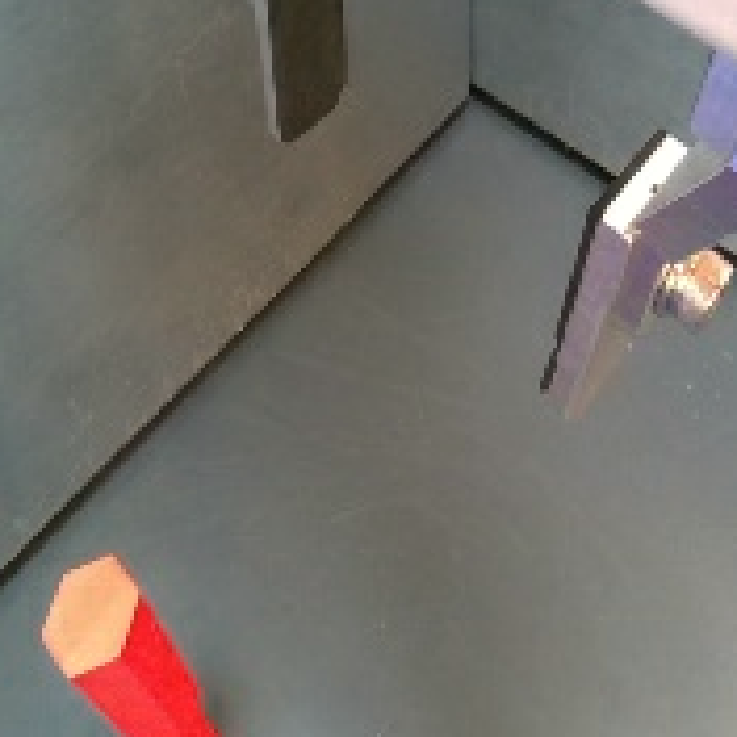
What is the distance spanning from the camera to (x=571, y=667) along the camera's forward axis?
0.786ft

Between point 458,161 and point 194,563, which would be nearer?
point 194,563

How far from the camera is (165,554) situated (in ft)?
0.889

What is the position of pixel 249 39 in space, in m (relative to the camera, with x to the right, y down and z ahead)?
(-0.057, -0.118, 0.313)

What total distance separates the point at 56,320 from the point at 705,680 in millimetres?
273

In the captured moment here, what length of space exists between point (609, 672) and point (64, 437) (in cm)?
22.5

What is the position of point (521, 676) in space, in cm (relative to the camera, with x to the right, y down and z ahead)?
(5.6, 8.5, 23.9)

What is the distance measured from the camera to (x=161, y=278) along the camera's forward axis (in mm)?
294

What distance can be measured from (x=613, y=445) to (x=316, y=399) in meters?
0.132

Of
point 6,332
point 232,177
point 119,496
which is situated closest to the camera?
point 6,332

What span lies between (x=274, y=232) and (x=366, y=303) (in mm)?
52

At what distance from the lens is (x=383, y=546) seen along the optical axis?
0.874 ft

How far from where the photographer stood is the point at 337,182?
13.36 inches

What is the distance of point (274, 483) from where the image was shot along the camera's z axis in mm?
283

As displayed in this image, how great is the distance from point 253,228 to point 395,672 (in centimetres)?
16.6

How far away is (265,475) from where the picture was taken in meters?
0.285

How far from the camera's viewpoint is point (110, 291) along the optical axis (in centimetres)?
28.3

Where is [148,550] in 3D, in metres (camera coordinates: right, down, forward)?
(-0.090, 0.056, 0.272)

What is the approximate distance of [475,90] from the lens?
40.1cm

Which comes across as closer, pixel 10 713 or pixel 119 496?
pixel 10 713

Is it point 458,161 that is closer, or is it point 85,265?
point 85,265

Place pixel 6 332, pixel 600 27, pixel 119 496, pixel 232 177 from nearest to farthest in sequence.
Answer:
1. pixel 6 332
2. pixel 119 496
3. pixel 232 177
4. pixel 600 27

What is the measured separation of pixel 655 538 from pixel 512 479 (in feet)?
0.193
